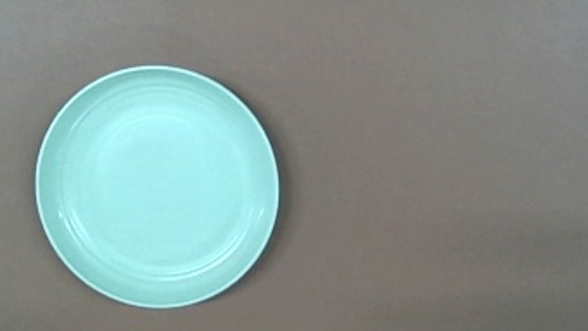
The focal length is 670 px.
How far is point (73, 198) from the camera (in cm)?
56.5
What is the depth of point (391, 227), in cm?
56.7
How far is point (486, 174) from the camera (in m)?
0.559
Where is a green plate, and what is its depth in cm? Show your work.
Pixel: (156, 175)
Endpoints: (157, 66), (157, 307)
Span in pixels = 307 - 66 = 241 px
Real span ~ 19.9 cm
Depth = focal length * real span / span in pixels = 670 * 19.9 / 241 = 55.3 cm
